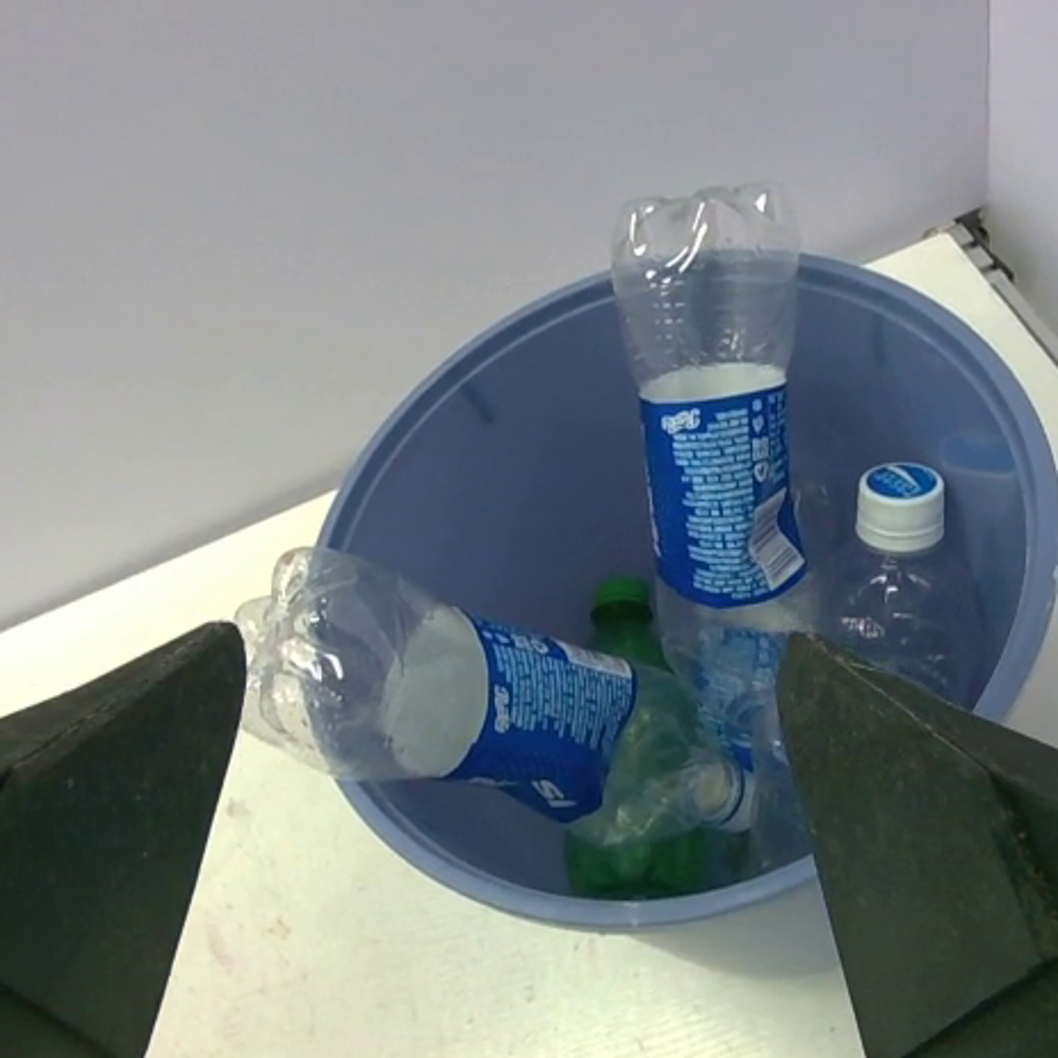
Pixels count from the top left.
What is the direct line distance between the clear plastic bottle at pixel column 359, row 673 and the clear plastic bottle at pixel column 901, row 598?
about 20.2 cm

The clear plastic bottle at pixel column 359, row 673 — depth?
about 25.2 cm

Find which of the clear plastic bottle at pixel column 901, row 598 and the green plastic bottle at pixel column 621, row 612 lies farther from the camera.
the green plastic bottle

